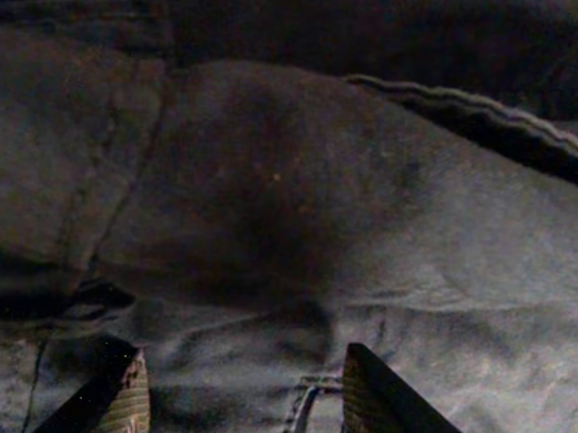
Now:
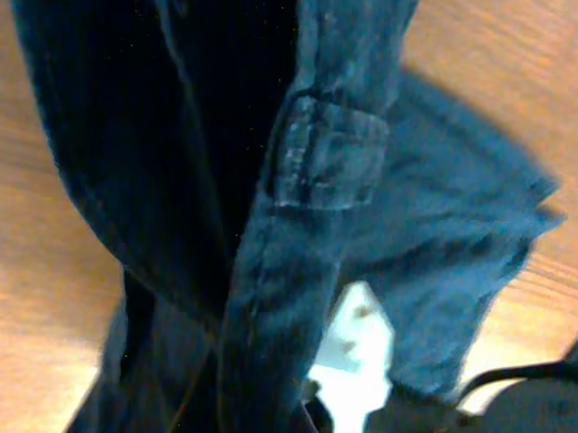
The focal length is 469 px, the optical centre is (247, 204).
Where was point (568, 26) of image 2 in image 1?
out of view
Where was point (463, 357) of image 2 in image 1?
out of view
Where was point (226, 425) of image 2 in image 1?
on the gripper
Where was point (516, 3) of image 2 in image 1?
out of view
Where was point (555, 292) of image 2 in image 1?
out of view
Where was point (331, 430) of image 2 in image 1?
out of view
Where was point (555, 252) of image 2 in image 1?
out of view
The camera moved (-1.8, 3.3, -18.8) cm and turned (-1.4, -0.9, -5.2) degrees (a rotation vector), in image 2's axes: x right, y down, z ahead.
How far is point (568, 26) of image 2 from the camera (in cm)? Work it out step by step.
Same point in image 1: out of view, so can't triangulate
Estimated depth ≈ 35.1 cm
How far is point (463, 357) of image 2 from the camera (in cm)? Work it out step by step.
Same point in image 1: out of view, so can't triangulate
Estimated depth ≈ 43.2 cm
